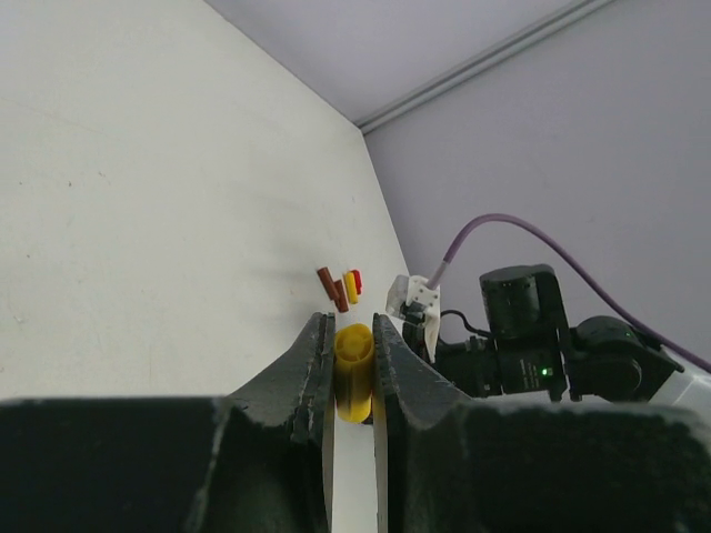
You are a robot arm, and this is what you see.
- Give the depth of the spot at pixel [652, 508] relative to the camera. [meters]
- 0.029 m.
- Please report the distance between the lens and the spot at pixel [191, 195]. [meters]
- 0.376 m.
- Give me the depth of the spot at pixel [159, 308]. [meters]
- 0.304 m.
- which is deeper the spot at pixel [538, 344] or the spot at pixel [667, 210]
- The spot at pixel [667, 210].
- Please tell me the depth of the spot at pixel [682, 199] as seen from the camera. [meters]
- 0.680 m.
